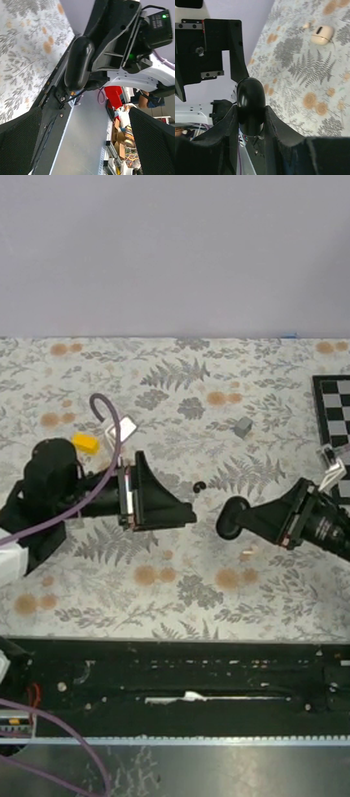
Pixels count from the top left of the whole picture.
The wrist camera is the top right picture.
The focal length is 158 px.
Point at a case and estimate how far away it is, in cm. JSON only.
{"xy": [251, 102], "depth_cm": 12.2}
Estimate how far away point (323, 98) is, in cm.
33.4
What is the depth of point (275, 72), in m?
0.534
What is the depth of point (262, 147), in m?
0.474
